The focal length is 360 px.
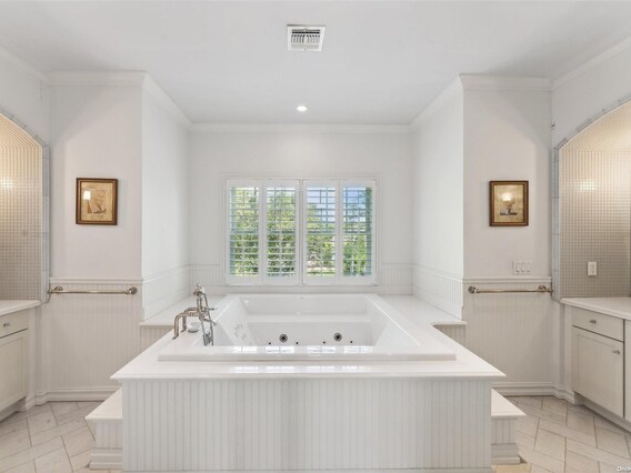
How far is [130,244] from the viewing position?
276 centimetres

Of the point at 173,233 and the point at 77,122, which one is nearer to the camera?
the point at 77,122

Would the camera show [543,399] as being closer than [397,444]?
No

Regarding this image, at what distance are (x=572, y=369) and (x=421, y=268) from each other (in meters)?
1.45

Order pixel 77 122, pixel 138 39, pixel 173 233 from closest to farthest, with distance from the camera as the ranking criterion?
pixel 138 39
pixel 77 122
pixel 173 233

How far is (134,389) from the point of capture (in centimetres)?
179

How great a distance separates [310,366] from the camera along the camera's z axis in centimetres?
192

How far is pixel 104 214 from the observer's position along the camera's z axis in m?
2.72

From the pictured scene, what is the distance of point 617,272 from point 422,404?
233cm

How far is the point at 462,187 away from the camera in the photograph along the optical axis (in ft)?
9.64

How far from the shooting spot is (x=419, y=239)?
151 inches

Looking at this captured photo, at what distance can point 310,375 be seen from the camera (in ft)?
6.03

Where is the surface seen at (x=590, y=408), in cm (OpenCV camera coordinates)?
(207, 129, 278)

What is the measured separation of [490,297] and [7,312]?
11.9 ft

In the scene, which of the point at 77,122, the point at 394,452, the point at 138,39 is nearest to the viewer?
the point at 394,452

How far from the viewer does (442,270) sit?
3.32 meters

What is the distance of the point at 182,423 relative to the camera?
1.81 meters

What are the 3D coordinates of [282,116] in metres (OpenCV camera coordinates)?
(-0.34, -1.24, 3.65)

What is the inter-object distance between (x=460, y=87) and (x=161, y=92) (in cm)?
250

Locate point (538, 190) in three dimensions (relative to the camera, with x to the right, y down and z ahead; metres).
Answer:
(1.82, -0.38, 2.99)

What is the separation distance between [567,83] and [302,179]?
243 cm

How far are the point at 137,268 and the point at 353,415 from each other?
1.97m
